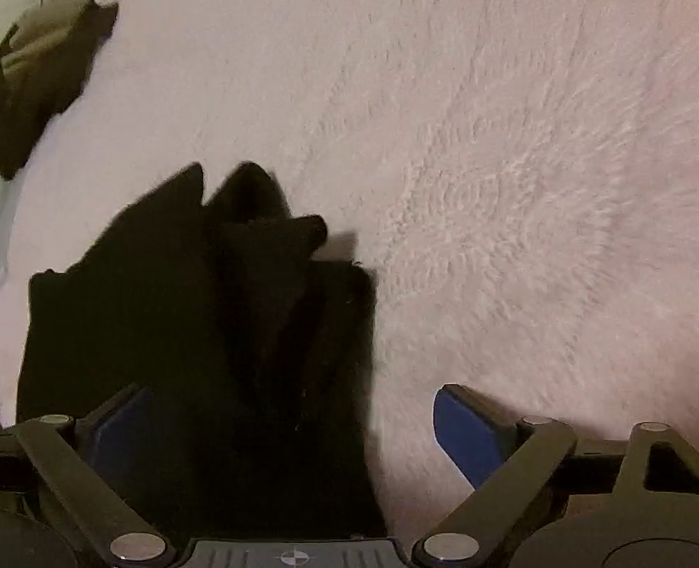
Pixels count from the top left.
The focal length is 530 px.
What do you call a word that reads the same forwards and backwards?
A palindrome
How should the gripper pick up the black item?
Pinch one of its raised folds gently and lift slowly, without catching the surface underneath.
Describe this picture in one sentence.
A robot gripper with blue pads is held above a bunched black cloth on a fluffy pale pink surface, with a brownish piece of fabric in the top left corner.
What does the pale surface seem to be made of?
Soft, fluffy fabric
More than 40 centimetres between the camera and the dark garment near (43, 82)? (yes/no)
Yes.
What's the depth of the spot at pixel (655, 551) in this frame (centimetres)?
5.4 centimetres.
closer one? the spot at pixel (73, 43) / the spot at pixel (81, 490)
The spot at pixel (81, 490).
